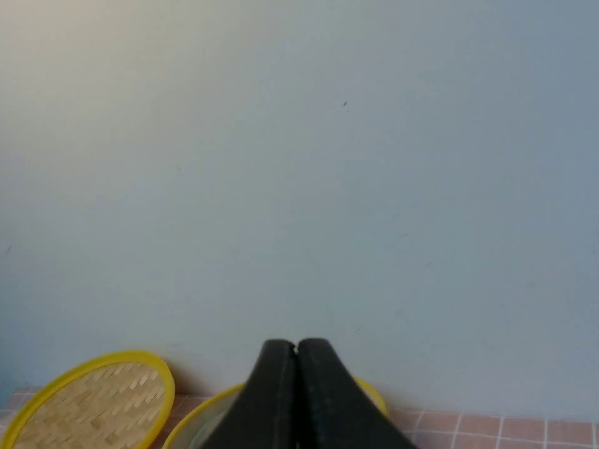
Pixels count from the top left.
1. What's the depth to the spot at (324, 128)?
666 mm
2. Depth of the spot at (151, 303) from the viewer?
871 mm
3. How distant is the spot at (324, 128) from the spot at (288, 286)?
222 mm
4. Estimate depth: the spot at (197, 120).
729 mm
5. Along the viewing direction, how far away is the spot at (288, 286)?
760 mm
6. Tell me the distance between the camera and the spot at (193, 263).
813 mm
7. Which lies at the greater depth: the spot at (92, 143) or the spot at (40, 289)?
The spot at (40, 289)
